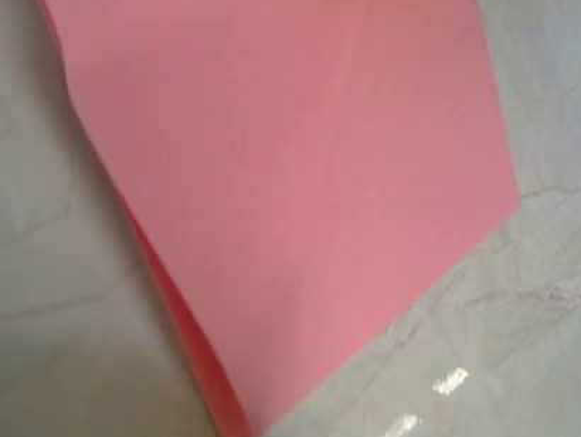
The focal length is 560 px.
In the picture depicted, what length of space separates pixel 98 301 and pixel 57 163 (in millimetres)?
19

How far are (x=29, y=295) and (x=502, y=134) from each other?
0.109 meters

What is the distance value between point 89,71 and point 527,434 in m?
0.139

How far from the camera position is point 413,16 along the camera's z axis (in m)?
0.112

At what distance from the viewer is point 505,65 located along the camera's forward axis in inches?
5.23

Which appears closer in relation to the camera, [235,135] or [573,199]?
[235,135]

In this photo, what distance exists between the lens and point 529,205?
5.57 inches

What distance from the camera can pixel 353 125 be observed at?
103 millimetres

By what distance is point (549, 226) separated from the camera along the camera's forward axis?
14.8 cm

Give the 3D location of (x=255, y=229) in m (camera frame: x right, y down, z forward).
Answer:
(-0.006, 0.002, 0.090)

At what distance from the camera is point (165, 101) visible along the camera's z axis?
0.080 m

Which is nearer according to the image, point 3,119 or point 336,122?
point 3,119

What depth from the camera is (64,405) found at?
0.071 meters

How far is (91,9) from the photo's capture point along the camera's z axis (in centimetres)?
7.3

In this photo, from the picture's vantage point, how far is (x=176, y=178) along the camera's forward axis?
8.1 cm

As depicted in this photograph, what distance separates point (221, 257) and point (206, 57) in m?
0.030

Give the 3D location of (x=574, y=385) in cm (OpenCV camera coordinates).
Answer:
(8.5, 5.0, 16.2)

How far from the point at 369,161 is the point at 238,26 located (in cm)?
3.4

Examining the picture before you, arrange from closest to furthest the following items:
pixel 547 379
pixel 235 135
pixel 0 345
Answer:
pixel 0 345 < pixel 235 135 < pixel 547 379

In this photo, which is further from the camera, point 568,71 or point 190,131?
point 568,71

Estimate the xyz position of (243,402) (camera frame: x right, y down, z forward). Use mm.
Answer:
(-8, 30, 88)

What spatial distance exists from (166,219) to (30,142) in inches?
0.80

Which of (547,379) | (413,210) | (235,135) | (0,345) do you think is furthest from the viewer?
(547,379)
